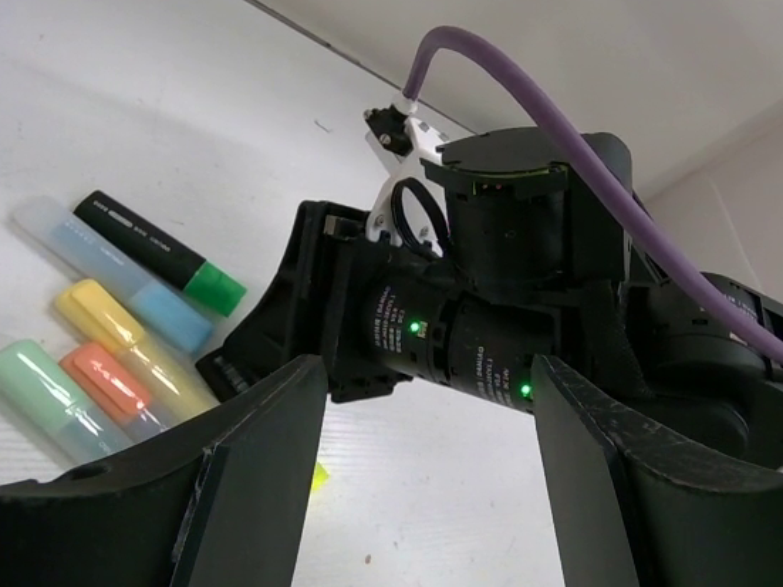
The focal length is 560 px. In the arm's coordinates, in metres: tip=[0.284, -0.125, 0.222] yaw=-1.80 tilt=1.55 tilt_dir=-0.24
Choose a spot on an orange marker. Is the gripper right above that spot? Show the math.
Orange marker: at (98, 374)
Where the gripper would land: (155, 534)
Error right in the picture ≈ -0.054 m
Error up in the picture ≈ 0.064 m
Picture right, in the arm's axes = (cos(yaw), sin(yaw)) = (cos(-1.80), sin(-1.80)) = (-0.227, -0.974)
Picture up, in the arm's axes = (-sin(yaw), cos(yaw)) = (0.974, -0.227)
Move = error right × picture right + error up × picture up = -0.054 × (-0.227, -0.974) + 0.064 × (0.974, -0.227) = (0.075, 0.038) m
Goal = tip + move = (0.284, -0.125) + (0.075, 0.038) = (0.359, -0.087) m
Length of the move = √(0.075² + 0.038²) = 0.084 m
Lined up (within 0.02 m)? 0.084 ≥ 0.02, so no
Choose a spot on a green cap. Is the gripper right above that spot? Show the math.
Green cap: at (212, 289)
Where the gripper would land: (155, 534)
Error right in the picture ≈ -0.014 m (as if seen from straight overhead; perspective puts the point's pixel right of the landing spot)
Error up in the picture ≈ 0.140 m
Picture right, in the arm's axes = (cos(yaw), sin(yaw)) = (cos(-1.80), sin(-1.80)) = (-0.227, -0.974)
Picture up, in the arm's axes = (-sin(yaw), cos(yaw)) = (0.974, -0.227)
Move = error right × picture right + error up × picture up = -0.014 × (-0.227, -0.974) + 0.140 × (0.974, -0.227) = (0.140, -0.018) m
Goal = tip + move = (0.284, -0.125) + (0.140, -0.018) = (0.424, -0.143) m
Length of the move = √(0.140² + (-0.018)²) = 0.141 m
Lined up (within 0.02 m)? 0.141 ≥ 0.02, so no
